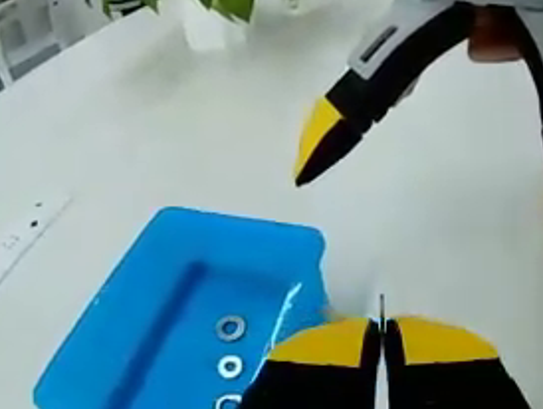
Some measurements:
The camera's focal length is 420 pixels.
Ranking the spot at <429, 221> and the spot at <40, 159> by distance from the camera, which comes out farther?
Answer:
Looks like the spot at <40, 159>.
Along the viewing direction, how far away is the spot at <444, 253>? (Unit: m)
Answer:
I'd estimate 0.271 m.
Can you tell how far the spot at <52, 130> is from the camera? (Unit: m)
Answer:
Approximately 0.577 m.
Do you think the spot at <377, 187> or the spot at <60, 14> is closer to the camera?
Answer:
The spot at <377, 187> is closer.
